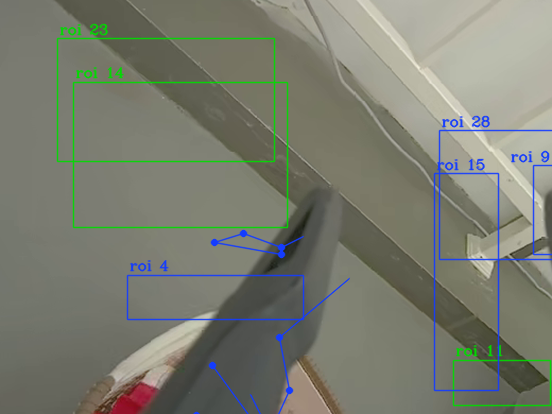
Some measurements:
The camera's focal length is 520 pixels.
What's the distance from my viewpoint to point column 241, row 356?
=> Point column 241, row 356 appears at a camera distance of 3 inches.
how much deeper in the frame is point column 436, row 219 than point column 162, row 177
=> Depth-wise, point column 436, row 219 exceeds point column 162, row 177 by 10 inches.
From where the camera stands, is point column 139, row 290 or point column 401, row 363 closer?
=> Between point column 139, row 290 and point column 401, row 363, the lens is nearest to point column 139, row 290.
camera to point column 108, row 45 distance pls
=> The range from the camera to point column 108, row 45 is 30 inches.
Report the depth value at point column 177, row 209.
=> Measured from the camera, point column 177, row 209 is 27 inches away.
